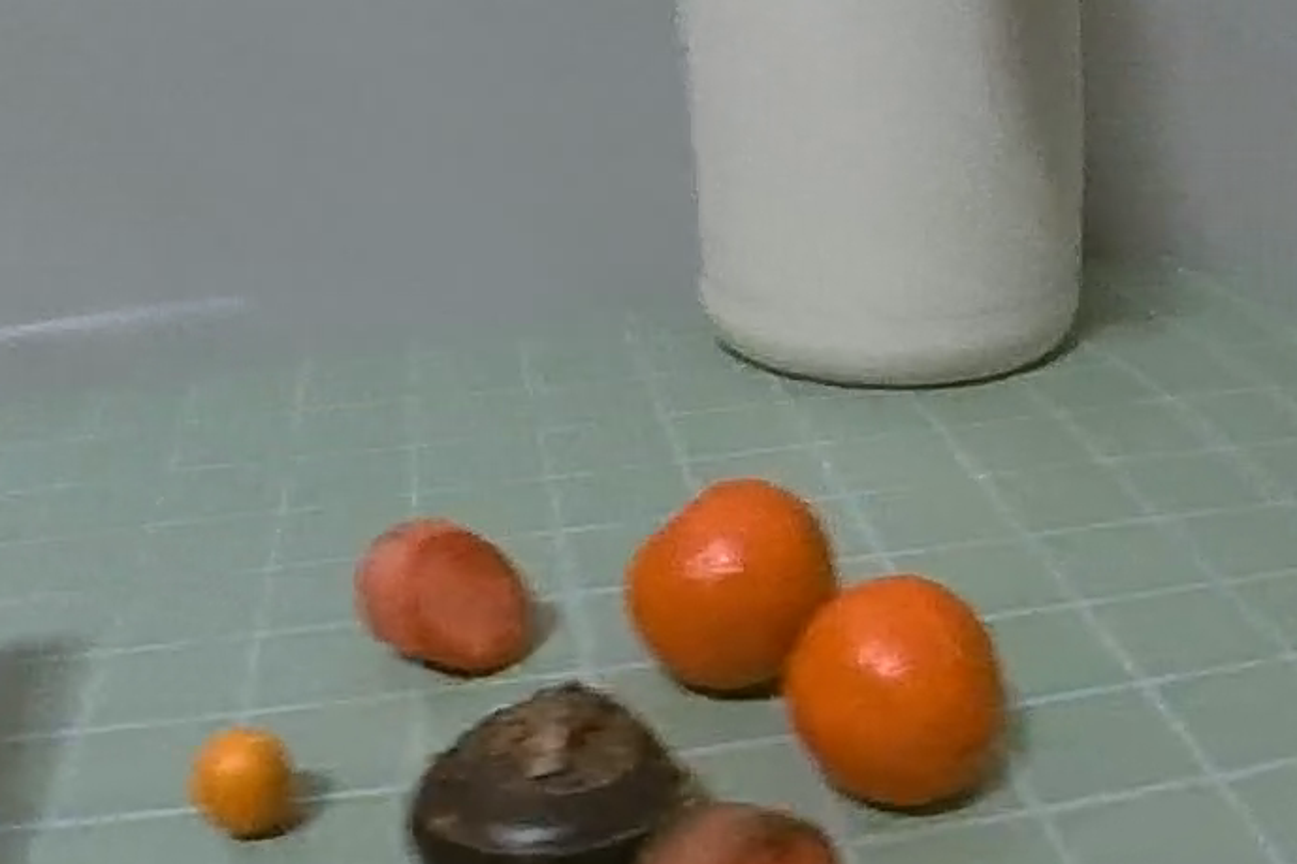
[request] For moving the small orange fruit near (x=895, y=680) to the dark brown round fruit near (x=528, y=825), state the direction in the image: up or down.
[reply] down
[request] Which is it in the photo: is the small orange fruit near (x=895, y=680) to the left or to the right of the dark brown round fruit near (x=528, y=825)?
[reply] right
[request] For grasp planning: is the width of the small orange fruit near (x=895, y=680) less than 2 cm?
[reply] no
